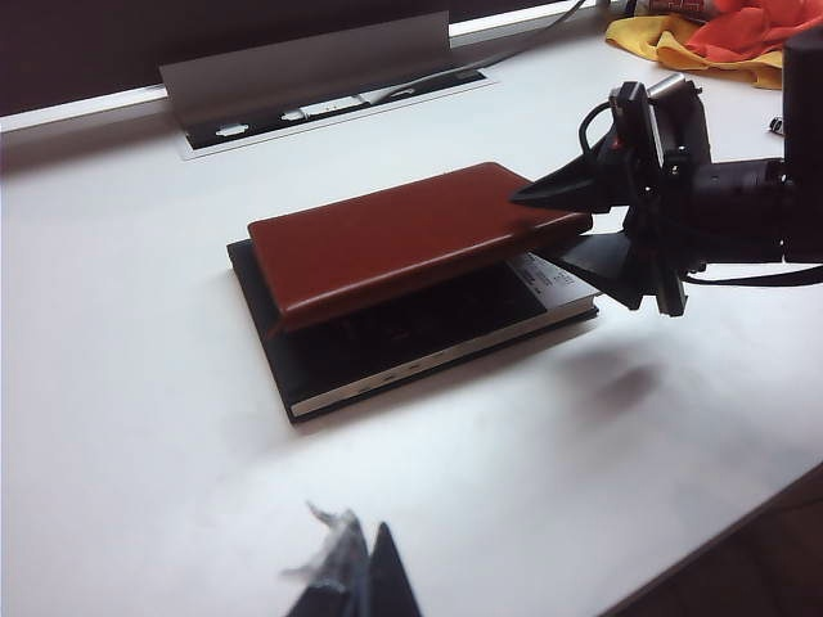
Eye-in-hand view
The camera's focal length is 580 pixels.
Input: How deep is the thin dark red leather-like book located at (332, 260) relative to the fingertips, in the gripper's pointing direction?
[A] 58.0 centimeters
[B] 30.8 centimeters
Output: B
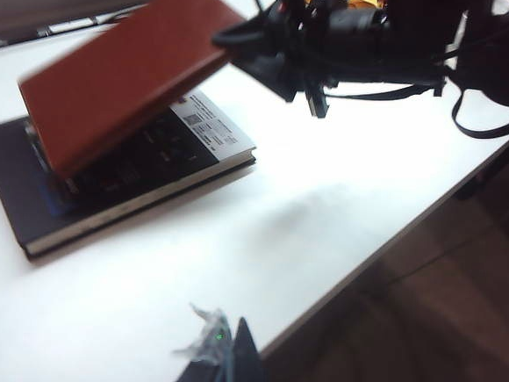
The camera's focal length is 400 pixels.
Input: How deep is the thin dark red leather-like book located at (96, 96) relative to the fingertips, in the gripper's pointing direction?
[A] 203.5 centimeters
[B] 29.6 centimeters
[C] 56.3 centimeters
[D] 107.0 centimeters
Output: B
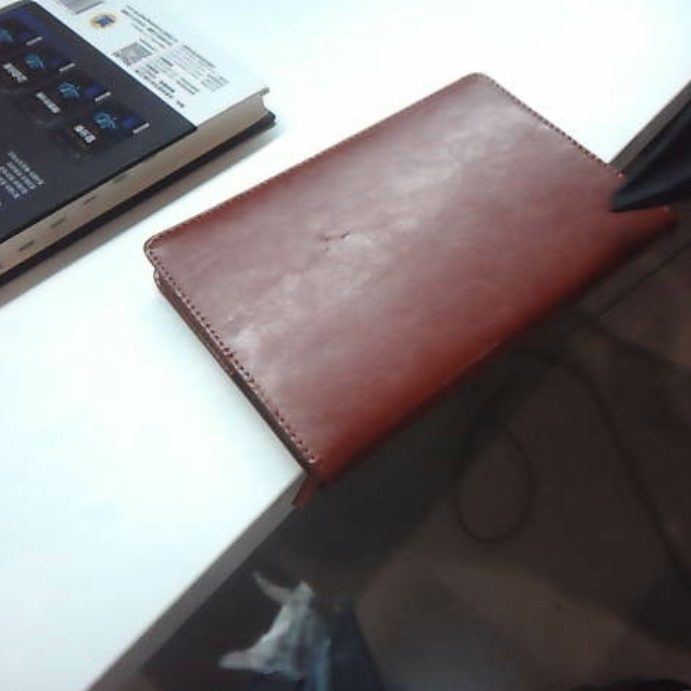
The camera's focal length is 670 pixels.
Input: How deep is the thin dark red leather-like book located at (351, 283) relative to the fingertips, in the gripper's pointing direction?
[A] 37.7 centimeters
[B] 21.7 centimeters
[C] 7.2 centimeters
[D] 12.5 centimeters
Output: B
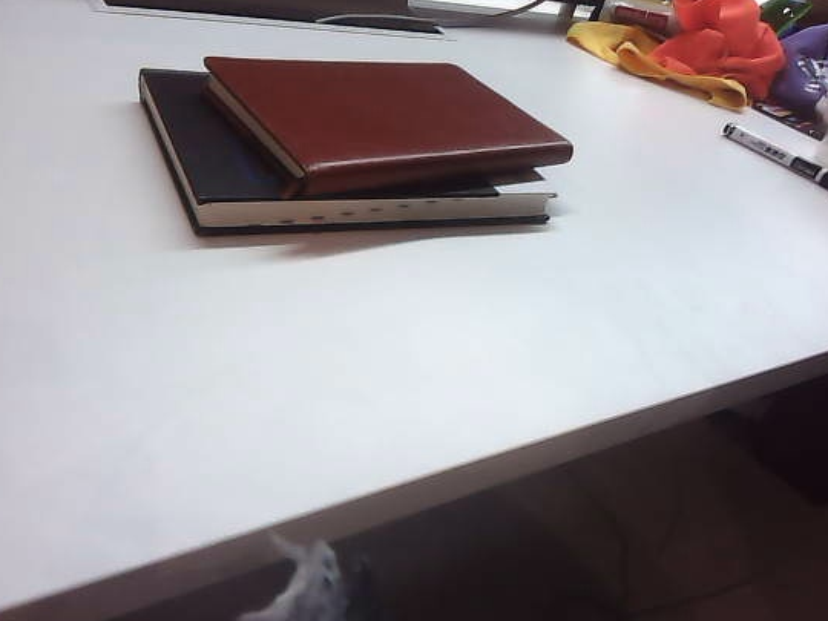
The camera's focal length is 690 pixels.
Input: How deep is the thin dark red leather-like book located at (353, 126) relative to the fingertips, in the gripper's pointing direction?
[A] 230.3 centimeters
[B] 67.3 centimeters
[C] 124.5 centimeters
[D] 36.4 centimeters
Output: D
